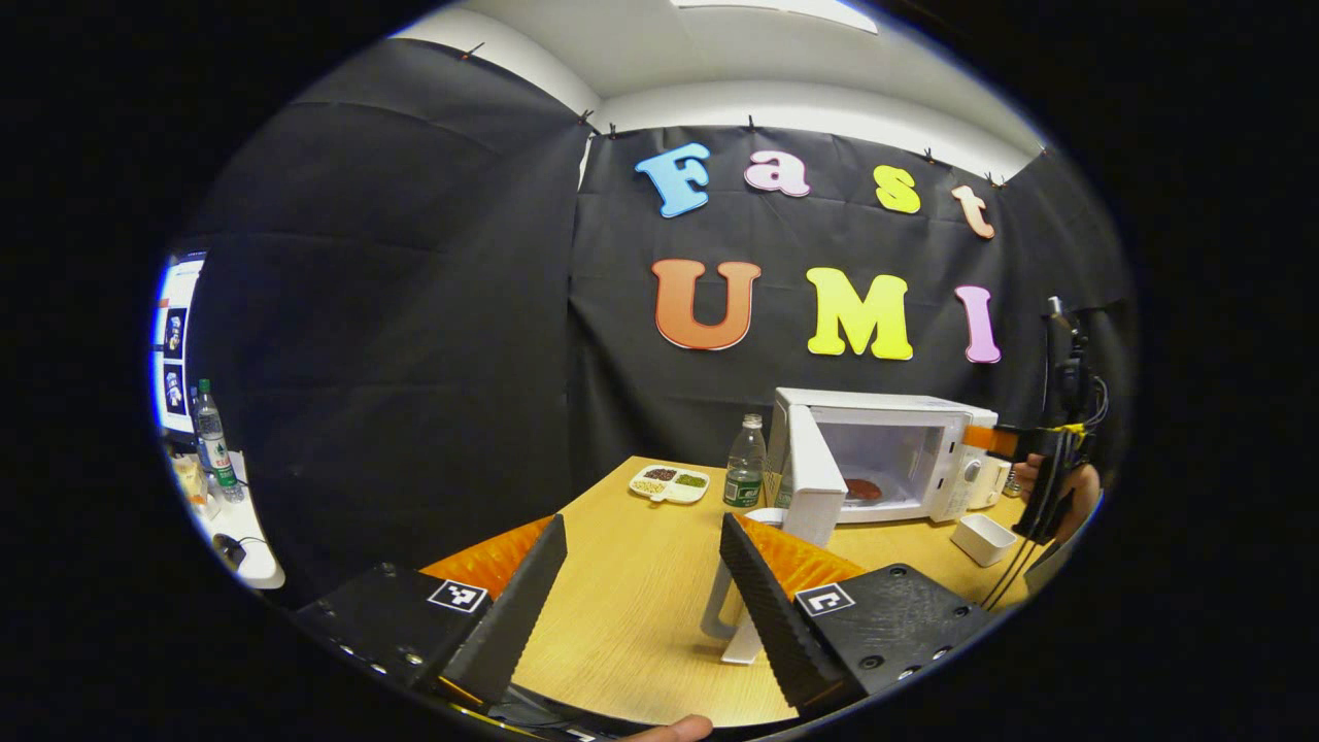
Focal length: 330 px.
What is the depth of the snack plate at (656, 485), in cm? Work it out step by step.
True span: about 14.9 cm
Edge pixels: (630, 480), (706, 489)
Apparent span = sqrt((706 - 630)^2 + (489 - 480)^2) = 77 px
Depth = focal length * true span / apparent span = 330 * 14.9 / 77 = 63.9 cm
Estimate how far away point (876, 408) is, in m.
0.38
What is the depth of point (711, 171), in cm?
87.2
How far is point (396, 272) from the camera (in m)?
0.47
